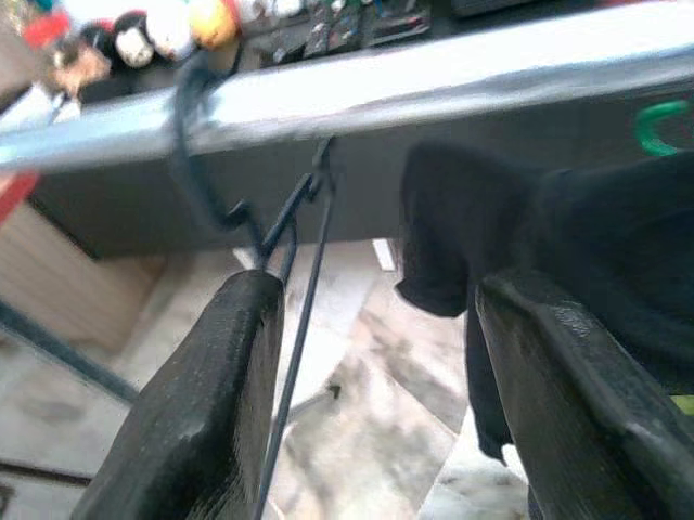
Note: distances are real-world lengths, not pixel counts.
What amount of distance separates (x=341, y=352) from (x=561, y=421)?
3.183 ft

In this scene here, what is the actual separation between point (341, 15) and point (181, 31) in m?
0.38

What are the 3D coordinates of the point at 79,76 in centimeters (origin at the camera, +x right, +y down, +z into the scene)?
(-60.6, -41.2, 96.5)

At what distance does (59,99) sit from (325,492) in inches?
40.64

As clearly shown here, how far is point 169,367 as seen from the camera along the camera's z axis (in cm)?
6.3

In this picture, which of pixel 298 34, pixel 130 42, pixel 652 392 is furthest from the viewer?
pixel 130 42

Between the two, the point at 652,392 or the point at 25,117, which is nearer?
the point at 652,392

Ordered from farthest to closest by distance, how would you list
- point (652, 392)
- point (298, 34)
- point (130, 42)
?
point (130, 42)
point (298, 34)
point (652, 392)

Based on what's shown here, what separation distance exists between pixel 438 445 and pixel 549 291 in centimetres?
84.1

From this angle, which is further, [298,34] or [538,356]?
[298,34]

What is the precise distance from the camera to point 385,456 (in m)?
0.85

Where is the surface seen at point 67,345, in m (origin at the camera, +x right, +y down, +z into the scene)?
(-0.274, 0.081, 0.419)

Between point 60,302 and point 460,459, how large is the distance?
0.98m

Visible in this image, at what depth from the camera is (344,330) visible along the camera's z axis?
3.438 ft

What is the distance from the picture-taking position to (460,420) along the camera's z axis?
850 mm

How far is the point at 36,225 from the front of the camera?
99.6 centimetres

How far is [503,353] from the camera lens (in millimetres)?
85

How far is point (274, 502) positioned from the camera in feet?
2.81

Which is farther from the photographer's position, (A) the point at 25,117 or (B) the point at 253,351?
(A) the point at 25,117

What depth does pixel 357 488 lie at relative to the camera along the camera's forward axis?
82.8 centimetres

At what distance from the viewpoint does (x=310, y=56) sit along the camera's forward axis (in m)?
0.73

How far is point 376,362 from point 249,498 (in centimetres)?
93.2

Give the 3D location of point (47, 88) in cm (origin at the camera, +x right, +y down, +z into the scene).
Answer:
(-69.5, -39.5, 98.9)
